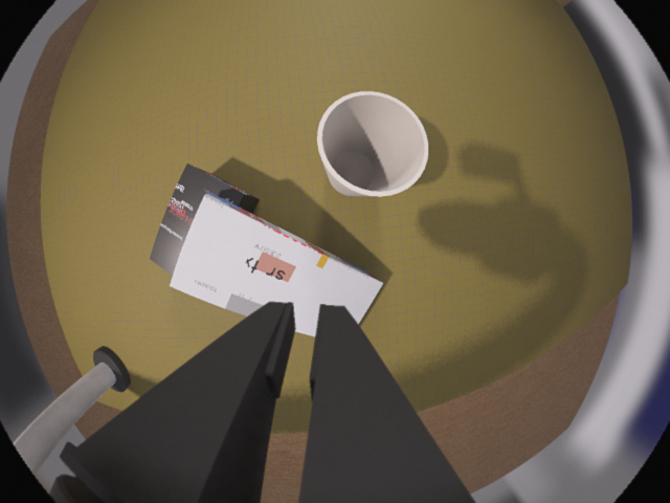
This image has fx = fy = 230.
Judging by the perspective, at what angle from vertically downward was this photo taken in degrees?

8

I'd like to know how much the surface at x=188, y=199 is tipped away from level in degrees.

0

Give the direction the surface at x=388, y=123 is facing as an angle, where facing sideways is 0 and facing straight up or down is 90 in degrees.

6

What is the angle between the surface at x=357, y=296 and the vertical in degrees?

69

